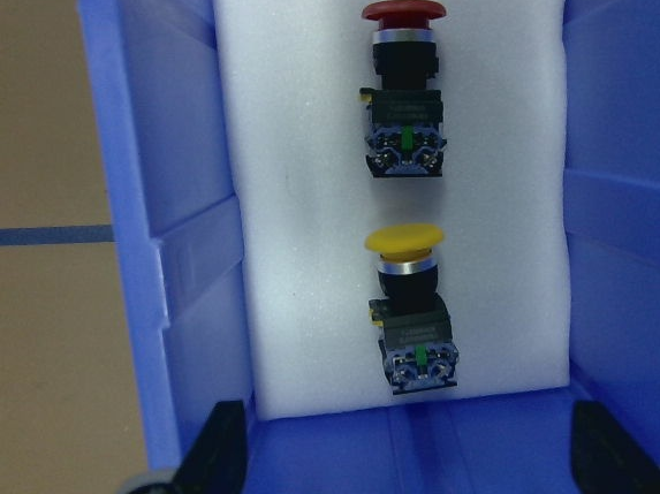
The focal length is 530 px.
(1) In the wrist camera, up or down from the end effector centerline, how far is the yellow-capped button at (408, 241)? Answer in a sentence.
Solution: Viewed through the wrist-mounted camera, the yellow-capped button at (408, 241) is displaced vertically from the gripper's boresight by 3.7 centimetres up.
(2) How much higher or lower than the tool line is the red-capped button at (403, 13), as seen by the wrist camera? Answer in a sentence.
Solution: On the wrist cam picture, the red-capped button at (403, 13) is away from where the fingers aim, vertically, by 13.8 centimetres up.
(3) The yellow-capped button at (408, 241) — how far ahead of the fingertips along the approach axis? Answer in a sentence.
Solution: Measured along the approach axis, the fingertips are short of the yellow-capped button at (408, 241) by 9.6 centimetres.
